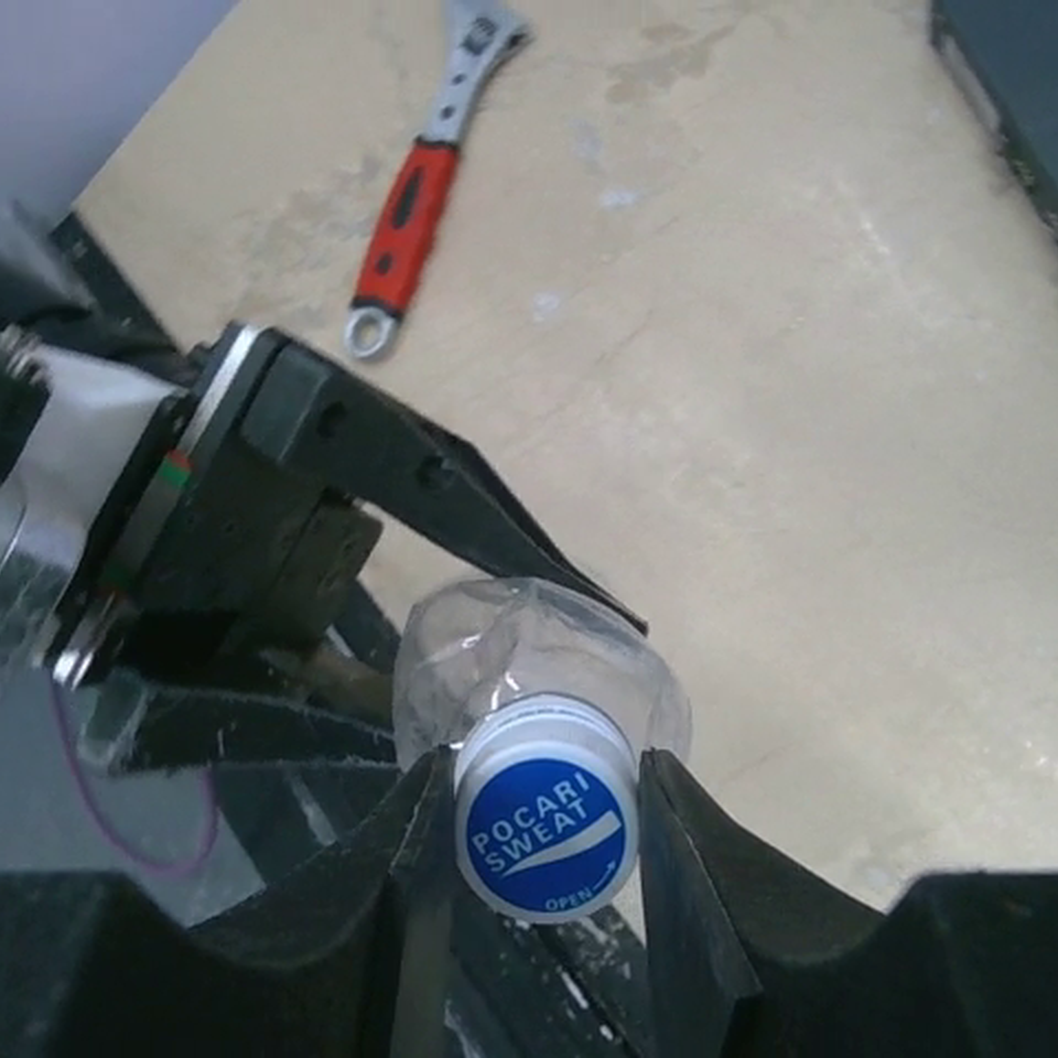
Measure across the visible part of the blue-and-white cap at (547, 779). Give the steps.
Real size ≈ 3.1 cm
Edge pixels: (547, 695), (547, 922)
Apparent size = 922 - 695 = 227 px
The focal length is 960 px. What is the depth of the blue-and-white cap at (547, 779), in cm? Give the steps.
Distance from the camera = focal length · real size / apparent size = 960 · 3.1 / 227 = 13.1 cm
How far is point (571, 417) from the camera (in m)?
0.510
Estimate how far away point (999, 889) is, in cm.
3.4
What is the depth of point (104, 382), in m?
0.175
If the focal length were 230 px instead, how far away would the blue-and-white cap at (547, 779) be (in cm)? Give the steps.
Distance from the camera = focal length · real size / apparent size = 230 · 3.1 / 227 = 3.1 cm
